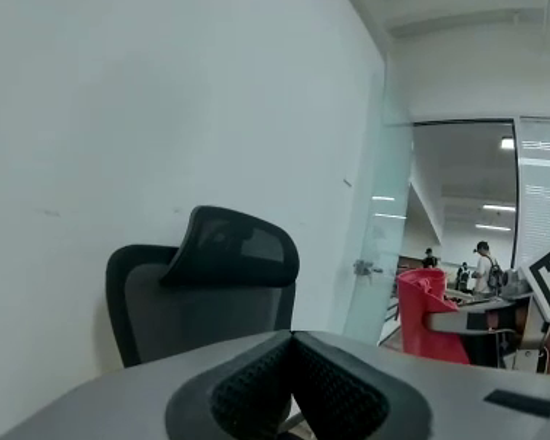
- In this picture, how far from the camera is the chair at column 202, row 300?
- 18.9in
- Please tell me the depth of the surface at column 348, row 79 as seen from the camera.
- 40.3in
- Find the depth of the surface at column 277, row 48.
- 26.5in
- What's the range from the camera to the surface at column 240, row 306?
- 21.7in
- The surface at column 453, row 121 — depth?
- 58.0in
- What's nearer the camera in this picture, the surface at column 454, row 238 or the surface at column 392, row 254?
- the surface at column 392, row 254
- From where this photo was taken, how far away is the surface at column 274, row 140?
- 28.2in
- Judging from the image, how far is the surface at column 240, row 306 from the chair at column 202, row 300?
- 4.4in
